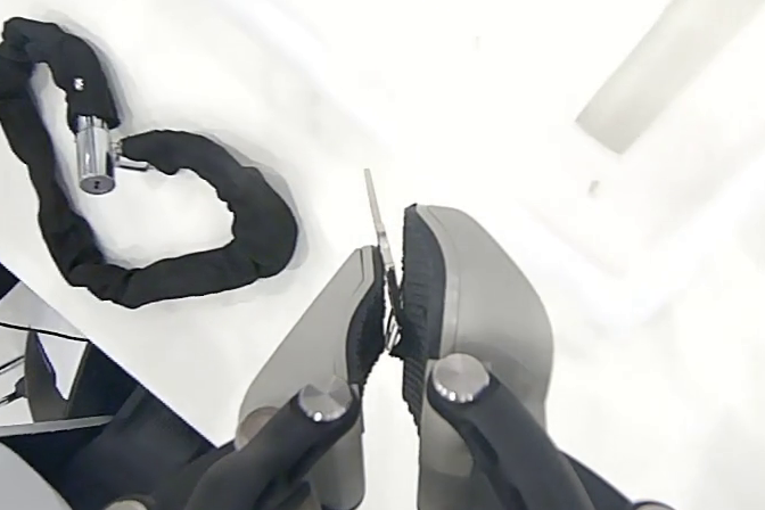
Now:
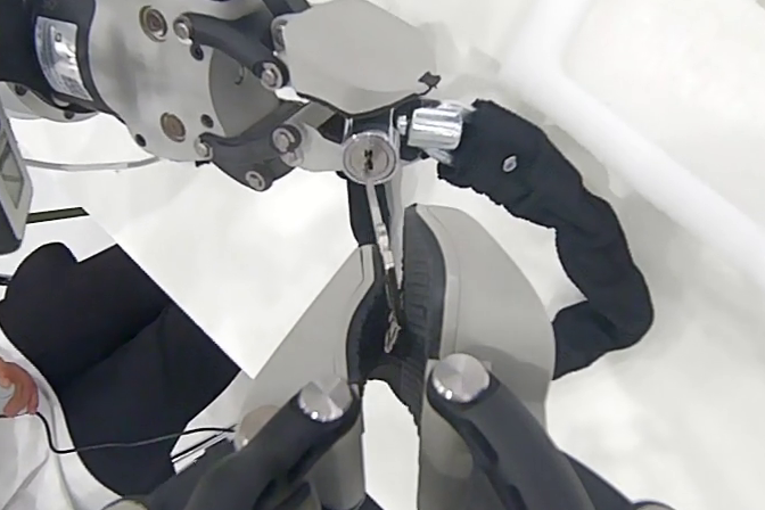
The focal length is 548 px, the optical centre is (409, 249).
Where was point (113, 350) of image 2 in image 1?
out of view
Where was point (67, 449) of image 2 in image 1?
out of view
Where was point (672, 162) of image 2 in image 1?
out of view
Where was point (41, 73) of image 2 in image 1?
out of view
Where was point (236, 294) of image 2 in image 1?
out of view
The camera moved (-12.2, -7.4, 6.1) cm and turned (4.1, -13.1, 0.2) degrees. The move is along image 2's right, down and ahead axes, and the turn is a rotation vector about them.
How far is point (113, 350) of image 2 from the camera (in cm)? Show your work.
In image 1: out of view, so can't triangulate
Estimated depth ≈ 78.7 cm
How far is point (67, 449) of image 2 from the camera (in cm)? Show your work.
In image 1: out of view, so can't triangulate
Estimated depth ≈ 73.0 cm
